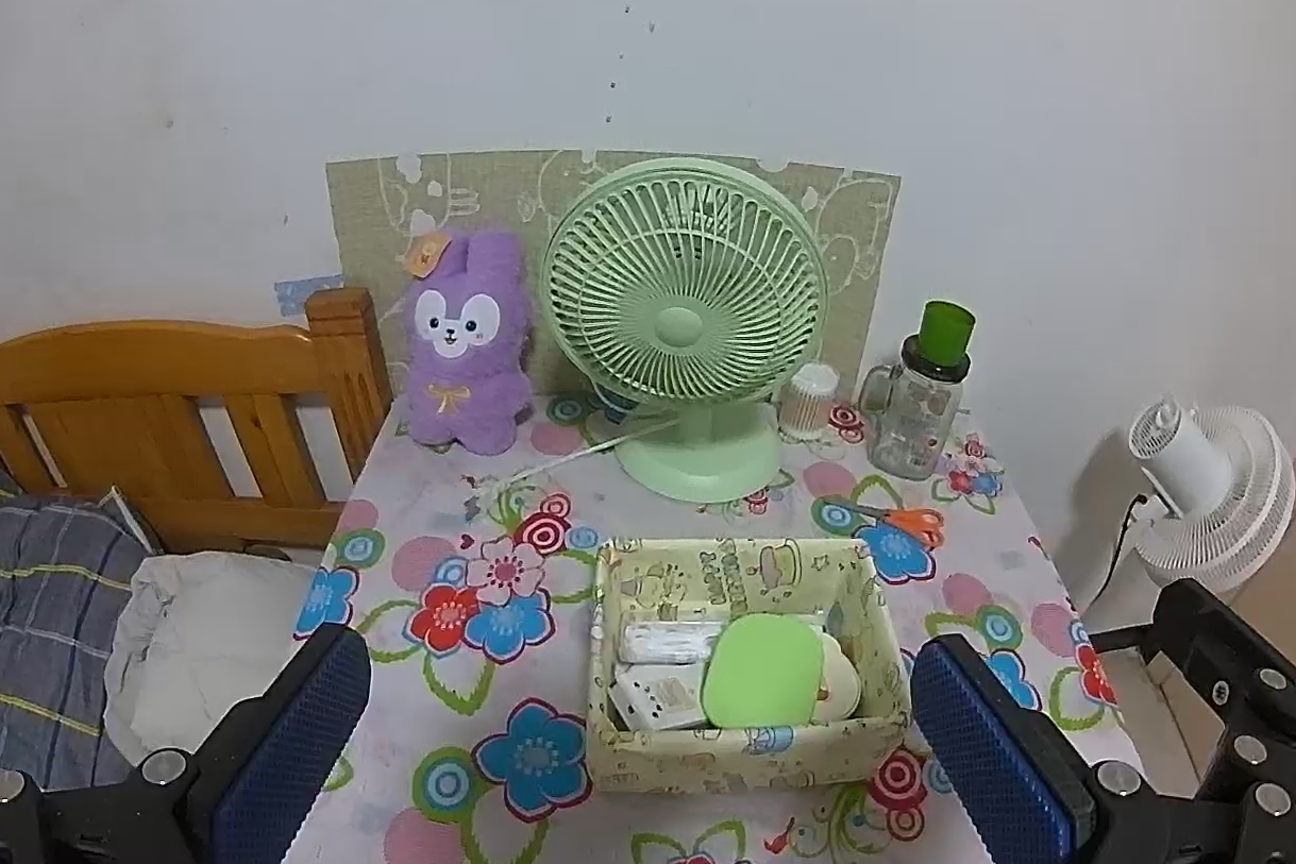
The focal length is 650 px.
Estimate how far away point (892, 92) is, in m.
0.544
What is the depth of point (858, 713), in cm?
41.2
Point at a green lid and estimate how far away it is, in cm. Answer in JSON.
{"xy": [944, 335], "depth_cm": 56.2}
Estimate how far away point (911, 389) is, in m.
0.604
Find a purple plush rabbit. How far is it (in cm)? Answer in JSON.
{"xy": [471, 310], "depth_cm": 61.3}
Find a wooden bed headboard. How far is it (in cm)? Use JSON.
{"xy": [111, 396], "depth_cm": 70.1}
